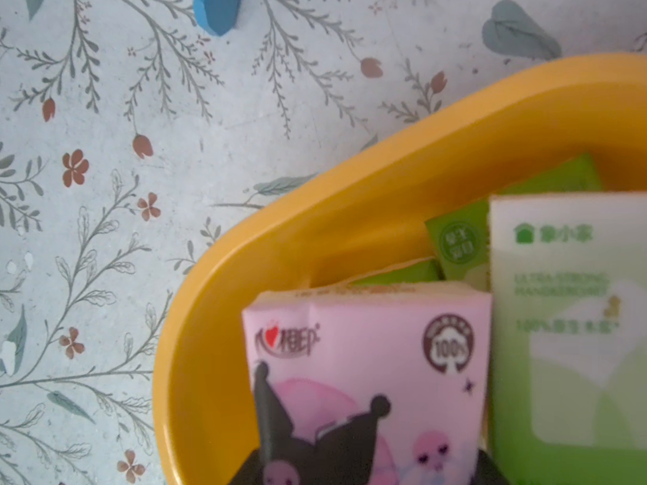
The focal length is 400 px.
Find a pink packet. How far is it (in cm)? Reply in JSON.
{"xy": [370, 362], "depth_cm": 7.8}
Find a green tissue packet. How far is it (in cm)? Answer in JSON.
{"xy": [617, 272], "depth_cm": 8.8}
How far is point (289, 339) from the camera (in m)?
0.079
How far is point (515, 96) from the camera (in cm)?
8.6
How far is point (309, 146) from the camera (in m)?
0.168
